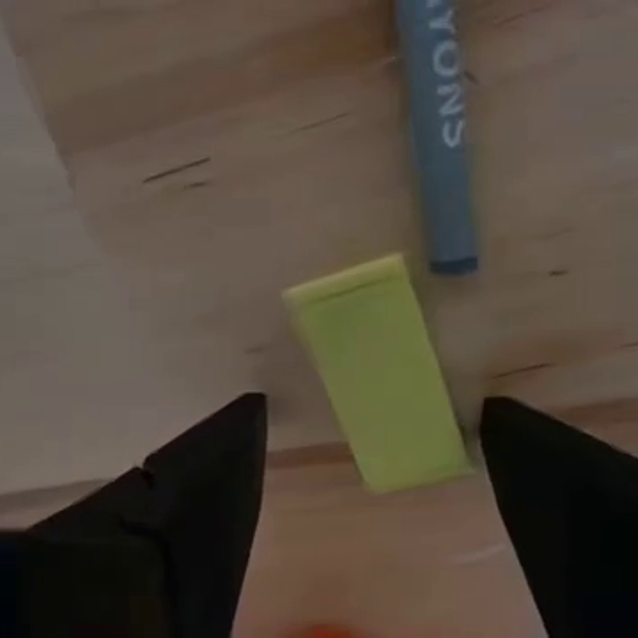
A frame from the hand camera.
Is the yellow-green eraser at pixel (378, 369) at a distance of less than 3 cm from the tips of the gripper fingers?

Yes

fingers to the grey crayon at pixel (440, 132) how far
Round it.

5 cm

